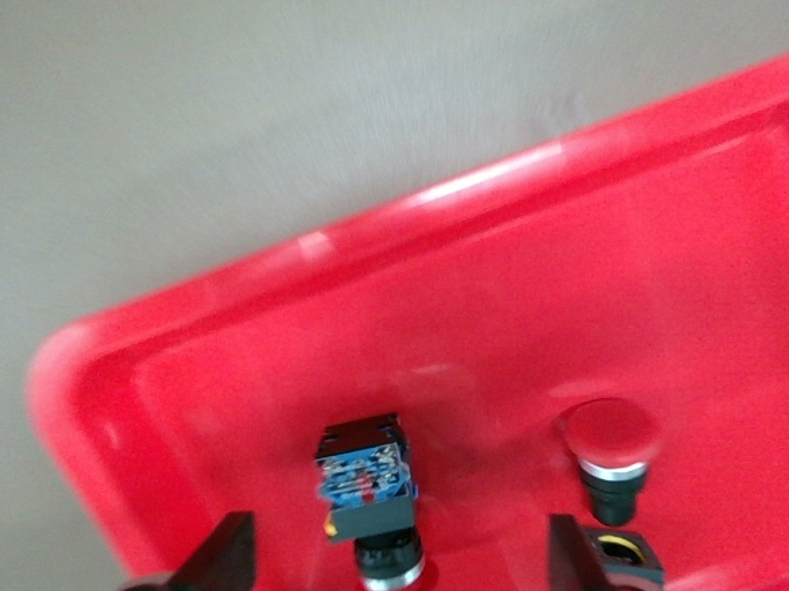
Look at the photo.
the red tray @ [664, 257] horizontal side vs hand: right
